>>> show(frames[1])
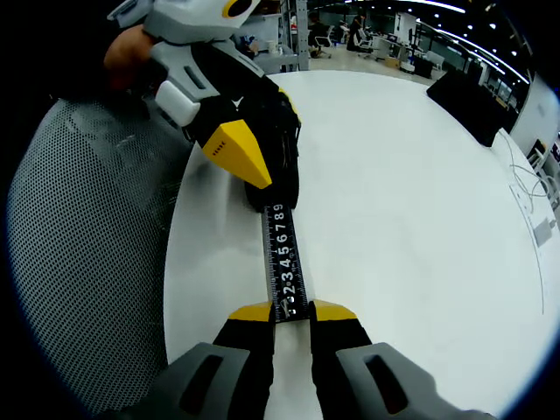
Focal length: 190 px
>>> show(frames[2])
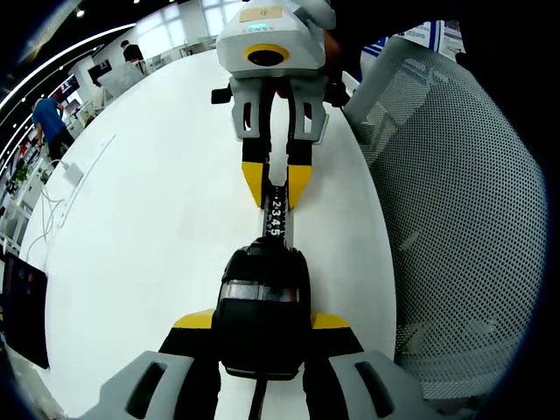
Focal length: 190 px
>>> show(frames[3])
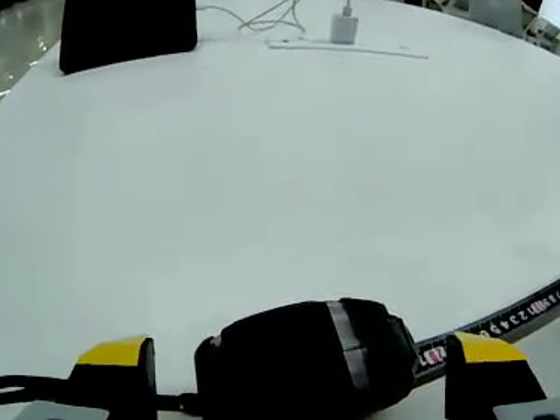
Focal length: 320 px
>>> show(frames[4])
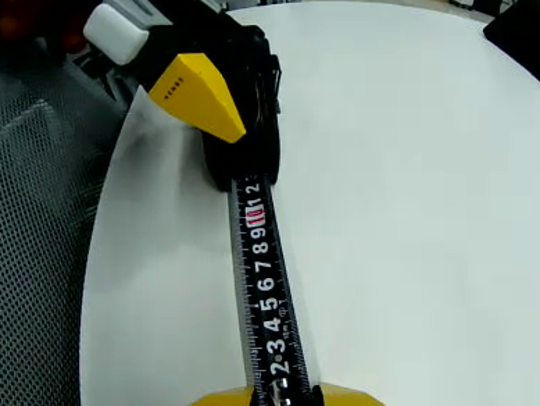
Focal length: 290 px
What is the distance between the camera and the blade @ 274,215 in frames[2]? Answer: 18.2 centimeters or so.
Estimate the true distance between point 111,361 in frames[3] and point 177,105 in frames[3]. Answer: The distance is about 28.4 centimeters.
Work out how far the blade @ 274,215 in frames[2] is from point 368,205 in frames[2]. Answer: It comes to 10.7 centimeters.
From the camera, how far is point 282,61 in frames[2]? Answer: 9.5 centimeters, roughly.
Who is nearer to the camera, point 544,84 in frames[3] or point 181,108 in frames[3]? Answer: Point 181,108 in frames[3], it seems.
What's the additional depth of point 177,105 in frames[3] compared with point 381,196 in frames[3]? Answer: My estimate is 6.9 centimeters.
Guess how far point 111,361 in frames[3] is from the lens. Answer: Roughly 8.0 centimeters.
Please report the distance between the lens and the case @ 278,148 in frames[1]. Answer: 12.3 centimeters, roughly.
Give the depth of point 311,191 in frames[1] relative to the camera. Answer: I'd estimate 17.7 centimeters.
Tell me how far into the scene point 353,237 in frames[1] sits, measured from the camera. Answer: That's 15.0 centimeters.
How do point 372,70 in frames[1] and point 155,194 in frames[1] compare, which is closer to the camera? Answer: It looks like point 155,194 in frames[1] is nearer.
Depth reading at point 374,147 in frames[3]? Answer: About 28.5 centimeters from the camera.
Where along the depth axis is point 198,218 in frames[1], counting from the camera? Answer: Estimated at 17.1 centimeters.
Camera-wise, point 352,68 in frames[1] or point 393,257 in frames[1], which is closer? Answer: The nearer one is point 393,257 in frames[1].
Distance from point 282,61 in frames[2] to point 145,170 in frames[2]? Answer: Around 26.3 centimeters, point to point.
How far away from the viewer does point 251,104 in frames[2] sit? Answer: Its depth is about 14.7 centimeters.
